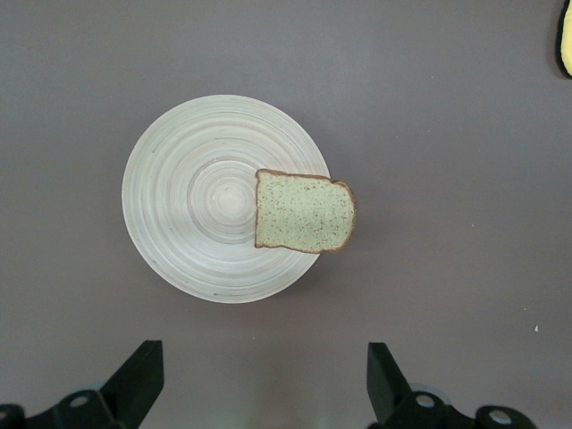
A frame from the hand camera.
**Question:** How wide must the gripper open to fit around the bread slice located at [305, 212]?
**Answer:** 5.5 inches.

**Question:** Find the distance between the bread slice located at [305, 212] and the camera.
**Answer:** 19.0 inches.

